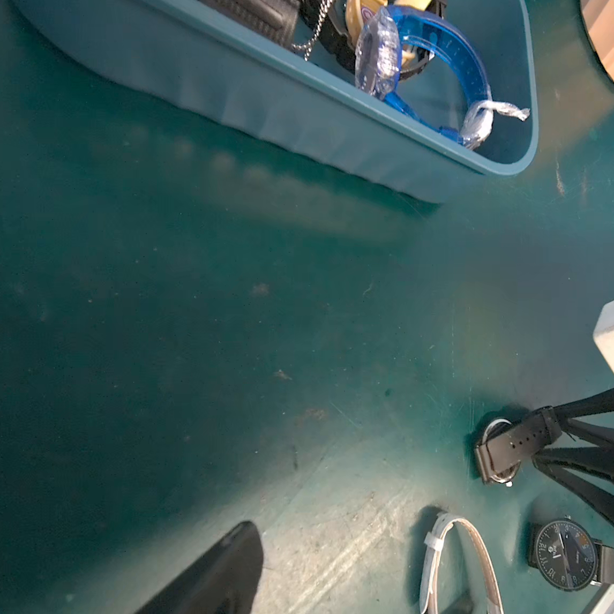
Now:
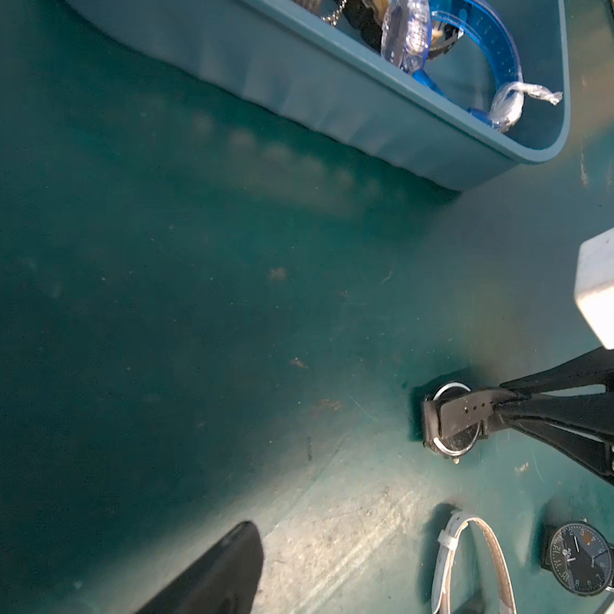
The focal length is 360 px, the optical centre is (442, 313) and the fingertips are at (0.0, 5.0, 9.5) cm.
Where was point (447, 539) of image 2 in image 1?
[433, 540]
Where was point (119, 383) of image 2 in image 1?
[107, 401]
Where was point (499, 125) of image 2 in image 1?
[470, 142]
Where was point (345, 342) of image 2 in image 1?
[328, 353]
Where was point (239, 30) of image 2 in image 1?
[216, 65]
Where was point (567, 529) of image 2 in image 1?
[552, 527]
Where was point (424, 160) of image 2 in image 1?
[399, 176]
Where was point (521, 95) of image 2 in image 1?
[490, 112]
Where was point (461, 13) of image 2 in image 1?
[431, 36]
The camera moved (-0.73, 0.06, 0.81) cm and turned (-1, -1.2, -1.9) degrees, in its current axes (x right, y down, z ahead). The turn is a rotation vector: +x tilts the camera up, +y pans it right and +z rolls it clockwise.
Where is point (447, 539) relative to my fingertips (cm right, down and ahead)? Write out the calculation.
Same point in image 1: (433, 540)
Lens distortion: small
With the camera's turn undone = (433, 540) rotated by (1, 1.2, 1.9) degrees = (433, 531)
Parallax in x = 433 − 447 = -14 px
Pixels from centre = 433 − 442 = -9 px
Depth = (focal length × move right − pixels from centre × move ahead) / parallax = (360 × (-0.73) − (-9) × 0.81) / (-14) = (-262.8 − (-7.29)) / (-14) = -255.51 / (-14) = 18.3 cm
Right of the camera ≈ 0.3 cm
Down from the camera ≈ 10.7 cm
Offset = (right, down, depth) − fingertips = (0.3, 10.7, 18.3) − (0.0, 5.0, 9.5) = (0.3, 5.7, 8.8) cm
Between the fingers? no
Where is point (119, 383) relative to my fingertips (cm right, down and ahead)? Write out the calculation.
Same point in image 1: (107, 401)
Lens distortion: small
With the camera's turn undone = (107, 401) rotated by (1, 1.2, 1.9) degrees = (119, 382)
Parallax in y = 382 − 383 = -1 px, too small to triangulate
Depth by eye ≈ 12.4 cm
Right of the camera ≈ -11.2 cm
Down from the camera ≈ 2.2 cm
Offset = (right, down, depth) − fingertips = (-11.2, 2.2, 12.4) − (0.0, 5.0, 9.5) = (-11.2, -2.8, 2.9) cm
Between the fingers? no
